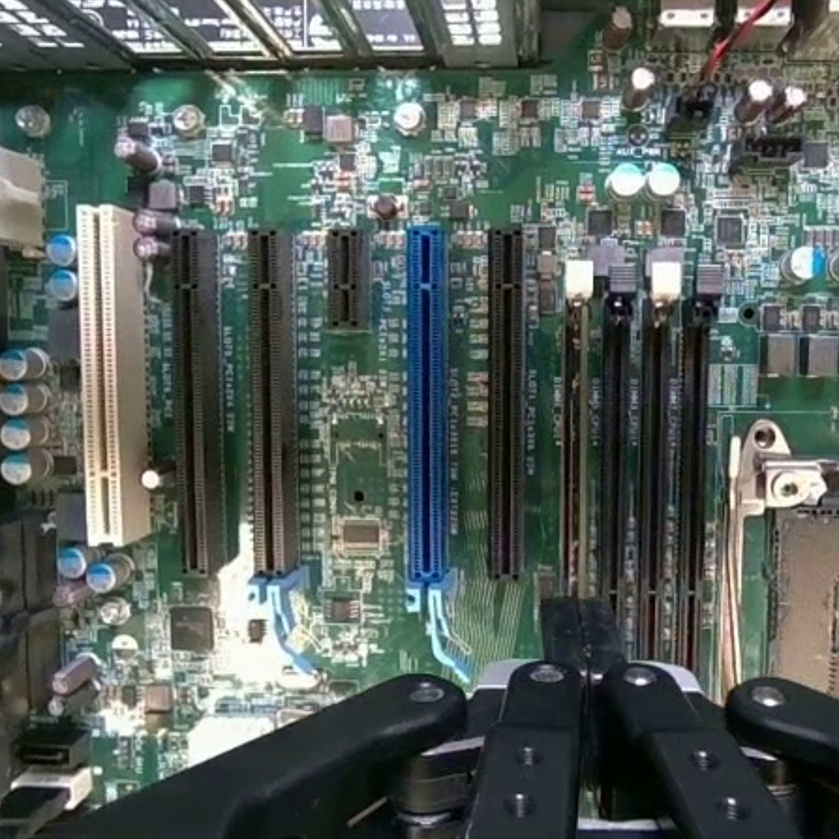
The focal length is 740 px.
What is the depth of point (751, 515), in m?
0.194
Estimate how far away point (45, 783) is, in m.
0.197
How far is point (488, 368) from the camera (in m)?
0.192
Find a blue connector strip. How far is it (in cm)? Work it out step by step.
Location: (428, 252)
Opposite edges: (427, 226), (427, 584)
Apparent size = 584 - 226 = 358 px
Actual size ≈ 9.0 cm
Depth = focal length × actual size / apparent size = 740 × 9.0 / 358 = 18.6 cm
